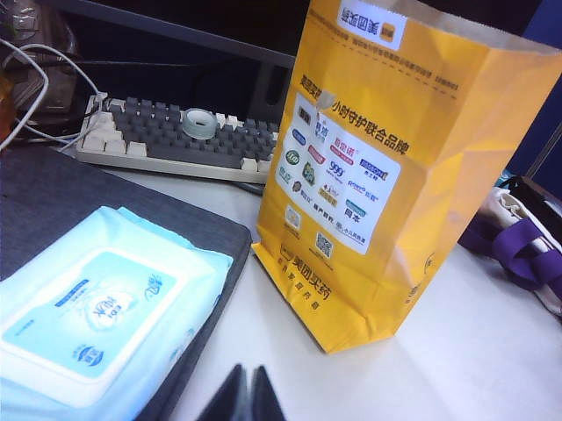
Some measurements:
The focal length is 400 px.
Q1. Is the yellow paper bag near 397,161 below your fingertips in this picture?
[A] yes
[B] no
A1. B

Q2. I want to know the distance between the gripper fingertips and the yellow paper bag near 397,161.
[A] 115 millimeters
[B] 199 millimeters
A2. B

